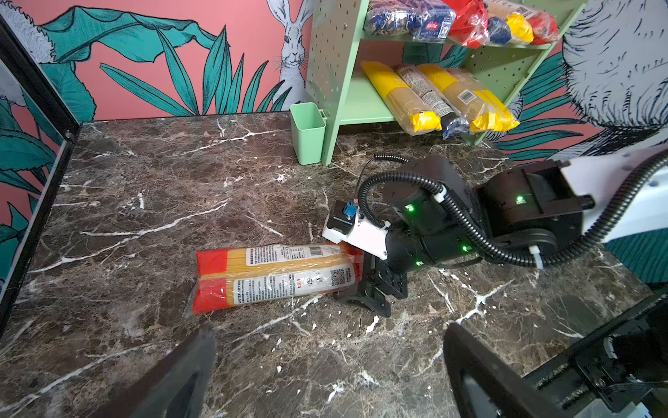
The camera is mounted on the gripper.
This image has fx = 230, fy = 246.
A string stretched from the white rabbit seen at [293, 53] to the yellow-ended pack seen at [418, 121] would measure fifteen inches.
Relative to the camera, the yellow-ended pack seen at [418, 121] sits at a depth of nineteen inches.
